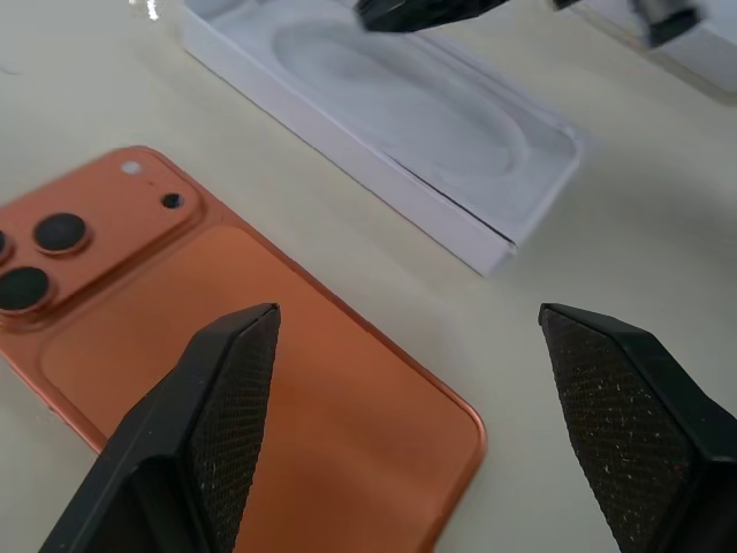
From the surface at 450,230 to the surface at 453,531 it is 4.1 inches.
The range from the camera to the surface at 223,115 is 7.9 inches.
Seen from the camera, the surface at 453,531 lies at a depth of 5.0 inches.
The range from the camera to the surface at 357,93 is 8.7 inches.
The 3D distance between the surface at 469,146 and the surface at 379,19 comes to 2.9 inches.
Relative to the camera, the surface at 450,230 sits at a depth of 7.1 inches.
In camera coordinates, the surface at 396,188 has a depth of 7.2 inches.
